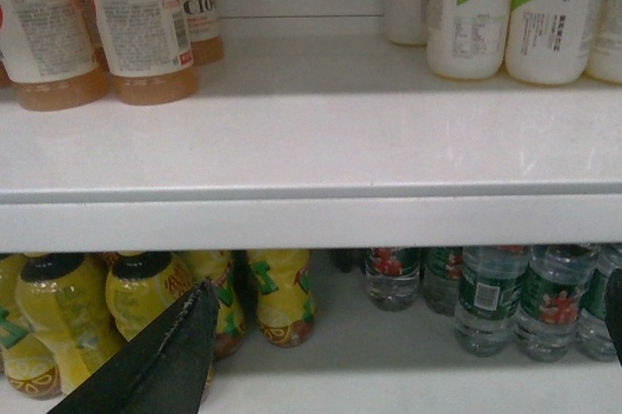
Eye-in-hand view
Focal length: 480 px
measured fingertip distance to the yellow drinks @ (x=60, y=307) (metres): 0.39
